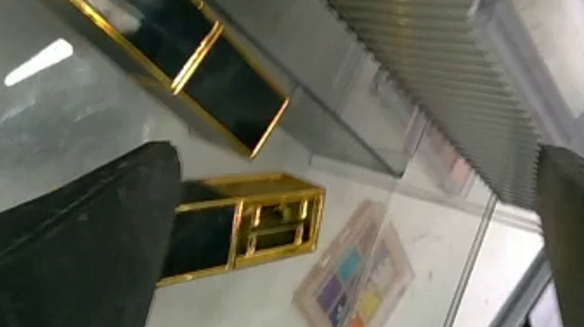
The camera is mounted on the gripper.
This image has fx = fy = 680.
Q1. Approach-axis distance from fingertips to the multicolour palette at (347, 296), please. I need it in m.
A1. 0.064

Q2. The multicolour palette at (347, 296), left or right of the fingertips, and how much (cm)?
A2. left by 1.2

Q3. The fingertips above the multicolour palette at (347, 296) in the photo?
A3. yes

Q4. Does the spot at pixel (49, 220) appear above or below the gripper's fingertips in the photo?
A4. below

